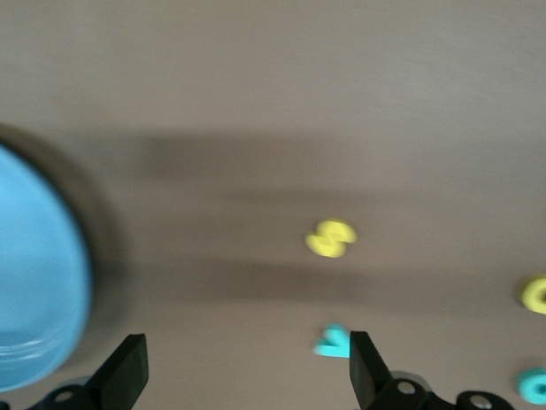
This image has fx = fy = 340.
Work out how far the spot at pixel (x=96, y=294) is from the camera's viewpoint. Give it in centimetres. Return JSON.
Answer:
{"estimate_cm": 24.9}
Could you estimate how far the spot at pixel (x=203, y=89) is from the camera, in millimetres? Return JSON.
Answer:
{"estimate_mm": 206}
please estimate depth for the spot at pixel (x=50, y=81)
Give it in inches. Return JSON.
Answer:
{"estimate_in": 8.3}
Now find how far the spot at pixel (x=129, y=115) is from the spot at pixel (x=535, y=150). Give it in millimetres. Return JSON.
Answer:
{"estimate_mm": 246}
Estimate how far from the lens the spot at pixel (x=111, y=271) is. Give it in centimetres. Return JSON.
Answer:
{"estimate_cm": 24.3}
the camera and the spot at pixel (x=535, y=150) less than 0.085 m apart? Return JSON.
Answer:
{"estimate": false}
